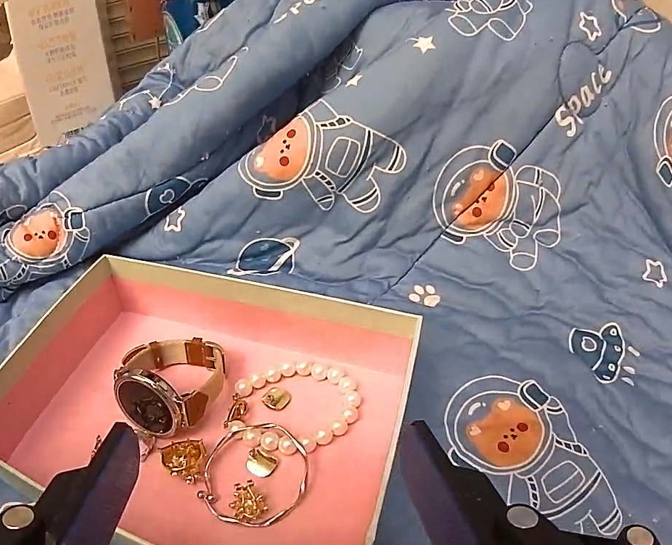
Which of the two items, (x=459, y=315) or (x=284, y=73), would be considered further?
(x=284, y=73)

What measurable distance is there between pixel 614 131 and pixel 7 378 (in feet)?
1.442

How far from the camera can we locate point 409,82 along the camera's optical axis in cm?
27.6

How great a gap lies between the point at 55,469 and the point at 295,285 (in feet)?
0.657

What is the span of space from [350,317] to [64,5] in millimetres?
506

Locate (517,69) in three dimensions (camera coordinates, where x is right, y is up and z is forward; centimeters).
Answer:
(13.1, 14.2, 27.3)

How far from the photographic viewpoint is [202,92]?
1.003 ft

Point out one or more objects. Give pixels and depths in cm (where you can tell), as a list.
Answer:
- round watch [153,404]: 20.0 cm
- gold charm [183,459]: 19.9 cm
- shallow box [262,293]: 24.3 cm
- pearl bracelet [348,389]
- gold pendant [247,501]: 18.7 cm

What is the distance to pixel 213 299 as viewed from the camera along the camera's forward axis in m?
0.257

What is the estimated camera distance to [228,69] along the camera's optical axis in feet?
1.013

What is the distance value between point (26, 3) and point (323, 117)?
0.422 metres

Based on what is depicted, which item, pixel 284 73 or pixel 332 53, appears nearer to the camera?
pixel 284 73

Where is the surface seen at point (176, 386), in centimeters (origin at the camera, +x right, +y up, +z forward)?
(-9.1, -6.6, 24.0)

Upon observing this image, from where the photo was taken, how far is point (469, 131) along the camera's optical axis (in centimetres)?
29.1

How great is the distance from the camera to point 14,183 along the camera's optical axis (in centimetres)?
28.5

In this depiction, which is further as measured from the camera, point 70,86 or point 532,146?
point 70,86

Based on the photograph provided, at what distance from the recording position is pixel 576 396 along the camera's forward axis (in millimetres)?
243

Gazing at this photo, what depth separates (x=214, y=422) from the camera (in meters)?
0.223
